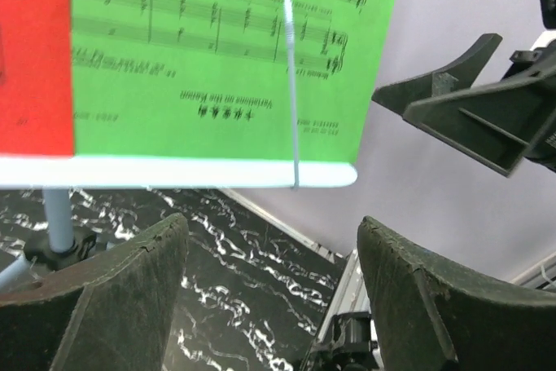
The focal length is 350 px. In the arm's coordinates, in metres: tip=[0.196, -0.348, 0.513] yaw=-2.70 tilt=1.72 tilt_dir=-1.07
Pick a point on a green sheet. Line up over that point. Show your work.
Green sheet: pixel (181, 69)
Going straight down, the gripper lands: below the image
Error right in the image ≈ -0.057 m
Error up in the image ≈ 0.087 m
Image right, in the arm's axes = (cos(yaw), sin(yaw)) = (cos(-2.70), sin(-2.70)) = (-0.904, -0.427)
Image up, in the arm's axes = (-sin(yaw), cos(yaw)) = (0.427, -0.904)
Move = error right × image right + error up × image up = -0.057 × (-0.904, -0.427) + 0.087 × (0.427, -0.904) = (0.089, -0.054) m
New position = tip + move = (0.196, -0.348) + (0.089, -0.054) = (0.285, -0.402) m
Length of the move = √(0.089² + (-0.054)²) = 0.104 m
Lined up already (within 0.02 m)? 0.104 ≥ 0.02, so no
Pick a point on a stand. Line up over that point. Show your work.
Stand: pixel (59, 249)
Going straight down, the gripper lands: below the image
Error right in the image ≈ -0.131 m
Error up in the image ≈ 0.096 m
Image right, in the arm's axes = (cos(yaw), sin(yaw)) = (cos(-2.70), sin(-2.70)) = (-0.904, -0.427)
Image up, in the arm's axes = (-sin(yaw), cos(yaw)) = (0.427, -0.904)
Move = error right × image right + error up × image up = -0.131 × (-0.904, -0.427) + 0.096 × (0.427, -0.904) = (0.159, -0.031) m
New position = tip + move = (0.196, -0.348) + (0.159, -0.031) = (0.355, -0.379) m
Length of the move = √(0.159² + (-0.031)²) = 0.162 m
Lined up already (within 0.02 m)? 0.162 ≥ 0.02, so no
